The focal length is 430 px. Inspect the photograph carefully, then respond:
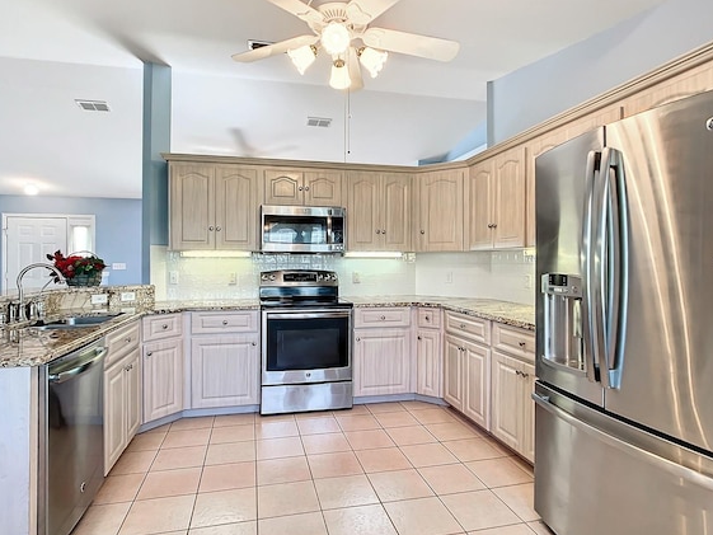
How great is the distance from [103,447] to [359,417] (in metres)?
1.80

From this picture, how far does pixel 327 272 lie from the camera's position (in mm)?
4043

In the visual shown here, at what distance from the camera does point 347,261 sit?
14.0 feet

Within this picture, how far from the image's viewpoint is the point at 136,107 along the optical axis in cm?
510

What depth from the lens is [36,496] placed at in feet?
5.18

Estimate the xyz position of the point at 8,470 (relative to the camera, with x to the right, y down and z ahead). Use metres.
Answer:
(-1.25, 0.73, 1.54)

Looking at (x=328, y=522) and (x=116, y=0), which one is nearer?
(x=328, y=522)

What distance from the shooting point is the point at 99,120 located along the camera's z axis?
17.8ft

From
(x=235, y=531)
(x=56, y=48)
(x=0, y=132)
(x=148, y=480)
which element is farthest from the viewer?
(x=0, y=132)

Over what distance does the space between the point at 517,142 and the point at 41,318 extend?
3.30 m

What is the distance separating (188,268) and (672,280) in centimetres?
358

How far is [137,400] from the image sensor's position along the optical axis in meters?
2.91

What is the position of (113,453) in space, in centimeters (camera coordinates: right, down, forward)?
(-137, 104, 242)

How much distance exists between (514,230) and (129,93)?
4284mm

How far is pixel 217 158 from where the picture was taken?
365cm

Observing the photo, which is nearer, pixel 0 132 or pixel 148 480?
pixel 148 480

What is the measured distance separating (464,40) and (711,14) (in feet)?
4.58

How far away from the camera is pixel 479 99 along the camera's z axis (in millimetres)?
4362

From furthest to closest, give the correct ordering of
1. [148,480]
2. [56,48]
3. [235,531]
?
[56,48]
[148,480]
[235,531]

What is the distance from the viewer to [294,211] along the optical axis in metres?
3.76

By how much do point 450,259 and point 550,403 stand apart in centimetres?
246

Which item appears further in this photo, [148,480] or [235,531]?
[148,480]

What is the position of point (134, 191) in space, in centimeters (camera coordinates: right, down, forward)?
(-403, -138, 772)
